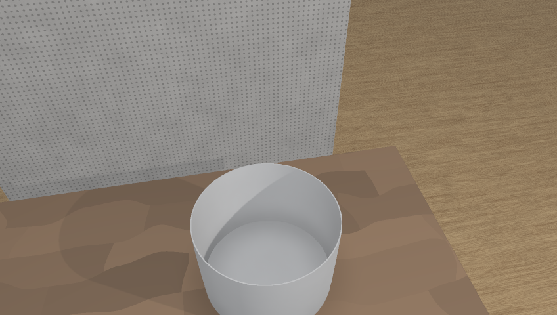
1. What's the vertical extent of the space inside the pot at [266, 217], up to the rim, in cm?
11.4
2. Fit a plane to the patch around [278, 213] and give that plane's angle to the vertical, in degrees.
2
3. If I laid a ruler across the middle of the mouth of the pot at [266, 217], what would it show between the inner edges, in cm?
16.9
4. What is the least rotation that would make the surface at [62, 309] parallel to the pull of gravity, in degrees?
90
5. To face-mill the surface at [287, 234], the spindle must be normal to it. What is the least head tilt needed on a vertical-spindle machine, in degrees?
0
